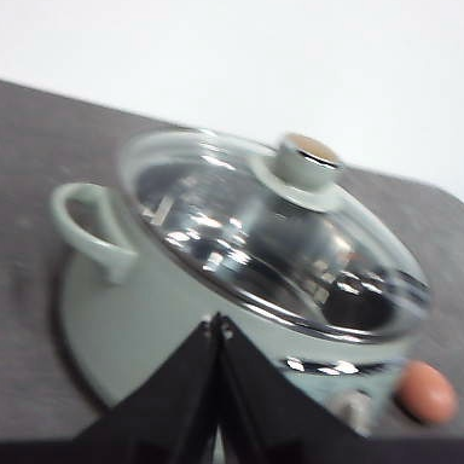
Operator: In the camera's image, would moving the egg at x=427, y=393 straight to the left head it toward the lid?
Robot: Yes
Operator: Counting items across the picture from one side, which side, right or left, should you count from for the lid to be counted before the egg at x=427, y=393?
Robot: Left
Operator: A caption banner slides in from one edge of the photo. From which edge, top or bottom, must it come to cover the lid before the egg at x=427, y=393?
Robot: Top
